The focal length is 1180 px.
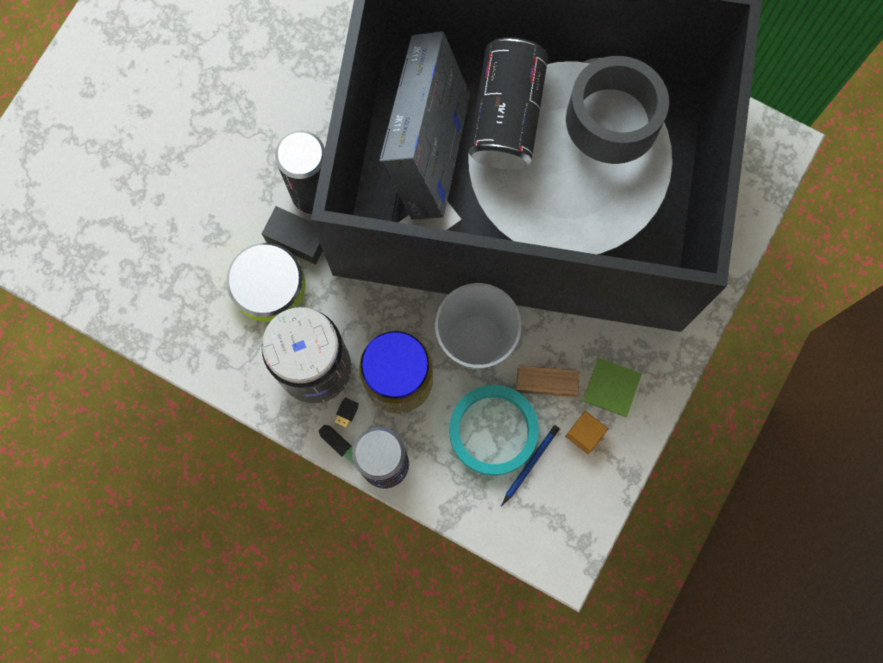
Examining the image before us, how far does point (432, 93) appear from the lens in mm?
1252

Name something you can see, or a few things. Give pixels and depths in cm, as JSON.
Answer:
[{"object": "block", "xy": [293, 235], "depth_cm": 131.5}]

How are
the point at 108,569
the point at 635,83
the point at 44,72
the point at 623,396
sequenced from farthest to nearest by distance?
the point at 108,569, the point at 44,72, the point at 623,396, the point at 635,83

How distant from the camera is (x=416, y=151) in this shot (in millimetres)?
1203

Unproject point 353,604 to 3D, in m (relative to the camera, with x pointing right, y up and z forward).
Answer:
(-0.146, -0.454, 1.959)

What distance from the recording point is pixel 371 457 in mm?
1166

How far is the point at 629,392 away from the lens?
51.46 inches

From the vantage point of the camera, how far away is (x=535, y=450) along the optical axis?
4.269ft

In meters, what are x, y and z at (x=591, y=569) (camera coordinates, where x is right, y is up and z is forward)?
(0.162, -0.258, 1.276)

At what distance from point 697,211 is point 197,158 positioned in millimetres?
574

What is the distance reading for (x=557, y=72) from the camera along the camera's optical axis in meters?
1.264

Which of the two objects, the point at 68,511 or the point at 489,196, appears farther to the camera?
the point at 68,511

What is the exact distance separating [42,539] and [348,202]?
3.344ft

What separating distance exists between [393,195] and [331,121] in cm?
22.3

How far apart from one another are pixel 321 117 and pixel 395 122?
0.175 metres

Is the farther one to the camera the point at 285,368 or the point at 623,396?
the point at 623,396

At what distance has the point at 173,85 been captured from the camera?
138.7 centimetres

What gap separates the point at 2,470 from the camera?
6.578 feet
